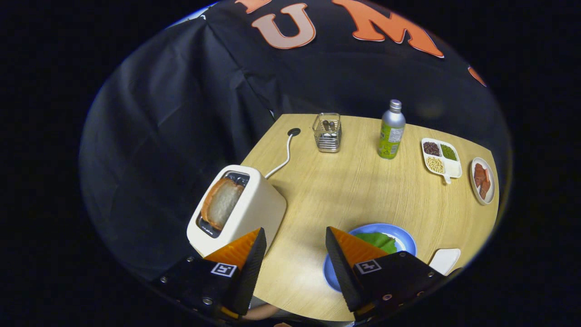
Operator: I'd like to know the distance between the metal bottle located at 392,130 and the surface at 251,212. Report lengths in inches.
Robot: 14.8 in
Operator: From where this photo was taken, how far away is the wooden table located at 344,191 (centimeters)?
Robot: 37.6 cm
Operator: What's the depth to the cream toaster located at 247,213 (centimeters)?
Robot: 23.6 cm
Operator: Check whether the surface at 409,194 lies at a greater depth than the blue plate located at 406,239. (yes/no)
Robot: yes
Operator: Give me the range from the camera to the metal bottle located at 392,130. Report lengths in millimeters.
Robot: 296 mm
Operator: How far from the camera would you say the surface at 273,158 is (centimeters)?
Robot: 54.4 cm
